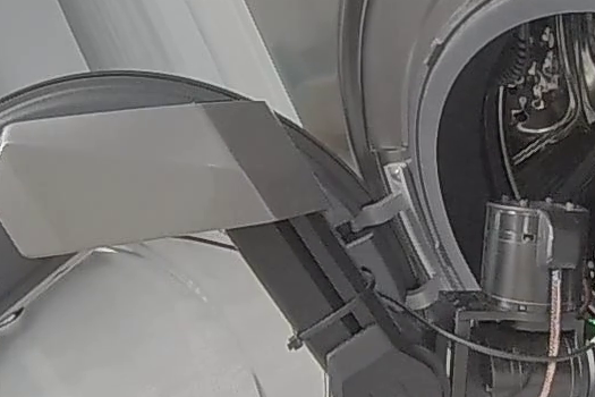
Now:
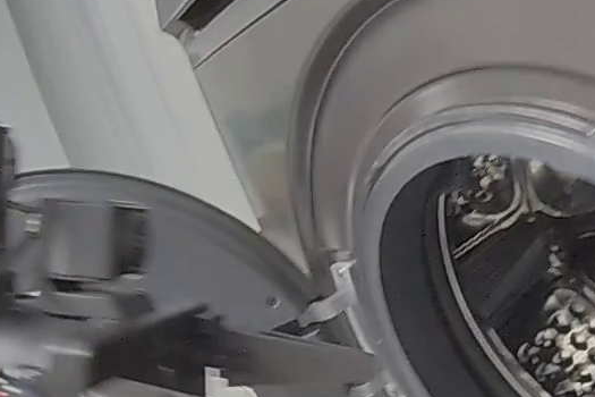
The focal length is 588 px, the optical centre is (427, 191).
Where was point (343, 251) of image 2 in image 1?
[397, 149]
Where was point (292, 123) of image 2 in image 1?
[341, 13]
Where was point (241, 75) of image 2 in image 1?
out of view
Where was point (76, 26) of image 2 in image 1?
out of view
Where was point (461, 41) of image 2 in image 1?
out of view
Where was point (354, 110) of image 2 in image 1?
out of view
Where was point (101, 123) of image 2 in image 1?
[139, 64]
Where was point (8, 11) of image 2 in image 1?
out of view
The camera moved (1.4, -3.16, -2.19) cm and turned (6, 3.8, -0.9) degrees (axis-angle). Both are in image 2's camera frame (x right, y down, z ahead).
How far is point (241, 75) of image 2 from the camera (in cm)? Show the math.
In image 1: out of view, so can't triangulate
Estimated depth: about 41.2 cm
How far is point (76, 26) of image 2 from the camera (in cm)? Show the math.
In image 1: out of view, so can't triangulate
Estimated depth: about 235.5 cm
